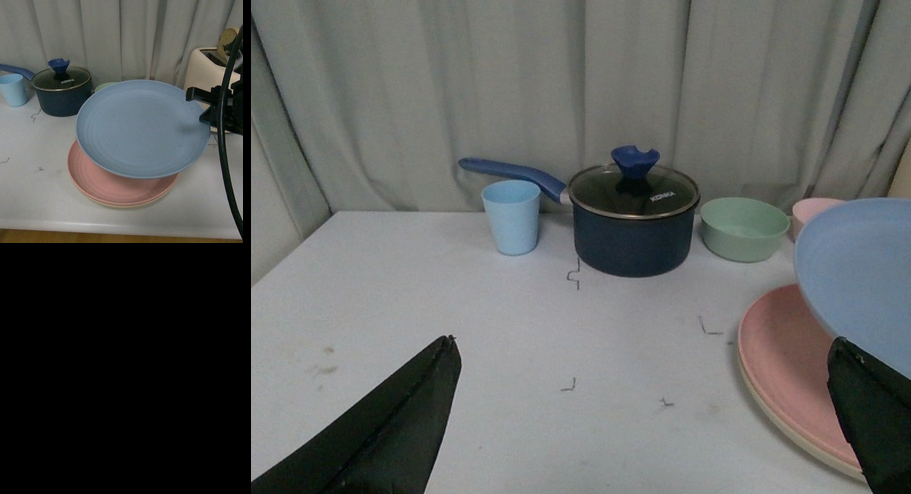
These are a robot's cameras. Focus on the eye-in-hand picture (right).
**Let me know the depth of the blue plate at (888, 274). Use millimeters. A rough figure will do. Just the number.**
387

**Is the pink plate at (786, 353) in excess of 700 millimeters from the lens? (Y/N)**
N

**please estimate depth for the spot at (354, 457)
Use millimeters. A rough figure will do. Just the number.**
66

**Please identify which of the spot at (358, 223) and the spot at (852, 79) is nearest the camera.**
spot at (852, 79)

